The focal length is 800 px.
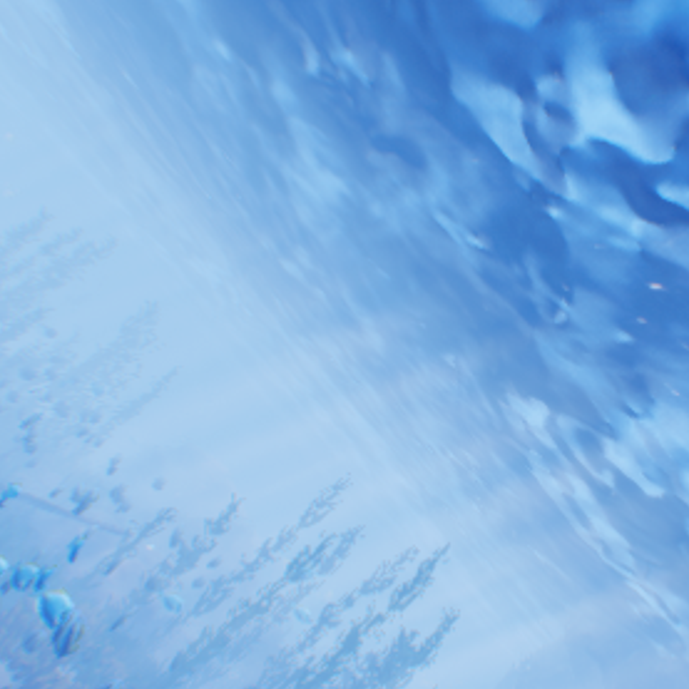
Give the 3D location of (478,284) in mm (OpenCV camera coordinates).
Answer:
(3096, -1300, 17695)

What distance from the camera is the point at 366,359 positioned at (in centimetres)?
3295

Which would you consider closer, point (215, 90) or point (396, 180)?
point (396, 180)

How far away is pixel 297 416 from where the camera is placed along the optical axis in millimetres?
74955

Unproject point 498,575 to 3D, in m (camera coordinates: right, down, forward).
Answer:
(9.23, 13.77, 45.44)

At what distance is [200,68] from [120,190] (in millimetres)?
36976

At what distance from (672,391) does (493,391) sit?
8.84m

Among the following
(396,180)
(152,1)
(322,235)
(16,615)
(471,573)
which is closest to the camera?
(396,180)

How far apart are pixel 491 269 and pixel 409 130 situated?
3.24 meters

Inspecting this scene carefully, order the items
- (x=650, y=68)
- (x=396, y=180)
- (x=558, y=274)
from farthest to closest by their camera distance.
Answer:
(x=396, y=180)
(x=558, y=274)
(x=650, y=68)

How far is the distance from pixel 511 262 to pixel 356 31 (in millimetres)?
4913

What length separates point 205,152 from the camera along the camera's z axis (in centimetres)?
3079

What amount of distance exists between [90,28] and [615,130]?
26070 millimetres

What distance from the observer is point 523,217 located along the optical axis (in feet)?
45.6

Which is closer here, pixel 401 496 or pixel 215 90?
pixel 215 90

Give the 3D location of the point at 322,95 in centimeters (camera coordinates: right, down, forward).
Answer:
(-26, -522, 1794)

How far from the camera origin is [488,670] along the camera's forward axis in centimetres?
7495

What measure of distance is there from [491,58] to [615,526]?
47.5ft

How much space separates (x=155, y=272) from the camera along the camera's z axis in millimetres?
85014

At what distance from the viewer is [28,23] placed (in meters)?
41.8

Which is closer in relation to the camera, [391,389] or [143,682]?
[143,682]

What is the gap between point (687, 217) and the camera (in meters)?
10.0

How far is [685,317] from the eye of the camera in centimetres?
1155
